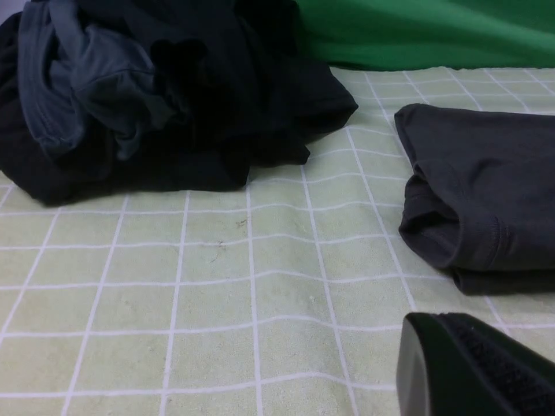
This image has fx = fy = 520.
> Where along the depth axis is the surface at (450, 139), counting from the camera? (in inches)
Roughly 18.6 in.
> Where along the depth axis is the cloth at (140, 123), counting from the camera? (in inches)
Roughly 13.9 in.
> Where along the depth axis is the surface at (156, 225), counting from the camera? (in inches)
Roughly 14.7 in.
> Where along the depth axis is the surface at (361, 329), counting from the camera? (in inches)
Roughly 11.8 in.
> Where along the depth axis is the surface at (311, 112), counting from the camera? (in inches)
Roughly 18.8 in.
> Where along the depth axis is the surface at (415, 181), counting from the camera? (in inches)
Roughly 15.1 in.
